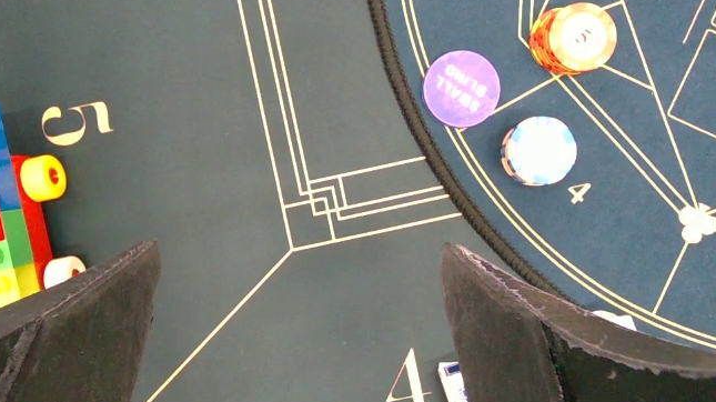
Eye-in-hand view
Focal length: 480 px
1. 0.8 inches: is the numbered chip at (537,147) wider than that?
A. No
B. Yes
B.
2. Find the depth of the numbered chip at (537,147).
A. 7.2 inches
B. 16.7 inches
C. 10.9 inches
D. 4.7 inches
C.
